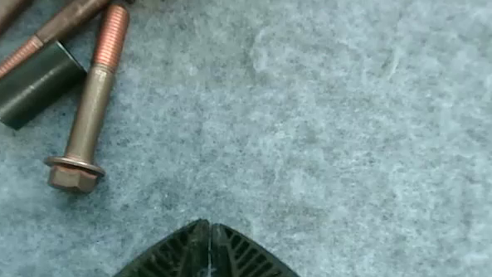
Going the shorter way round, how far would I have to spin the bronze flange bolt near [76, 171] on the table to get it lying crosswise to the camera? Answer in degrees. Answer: 86
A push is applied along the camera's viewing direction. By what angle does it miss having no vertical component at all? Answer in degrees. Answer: 77
